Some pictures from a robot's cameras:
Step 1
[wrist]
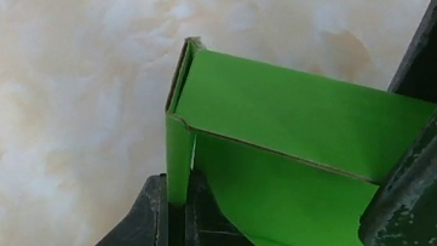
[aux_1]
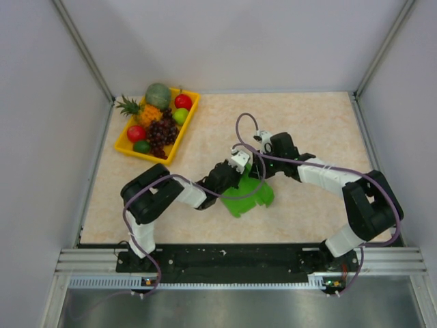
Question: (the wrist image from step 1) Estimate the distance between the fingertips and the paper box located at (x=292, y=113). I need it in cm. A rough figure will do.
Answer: 6 cm.

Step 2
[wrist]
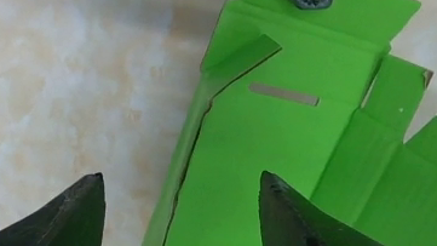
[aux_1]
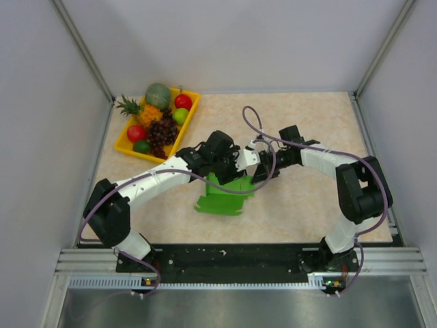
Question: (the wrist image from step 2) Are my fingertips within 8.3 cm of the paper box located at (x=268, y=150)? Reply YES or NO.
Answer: YES.

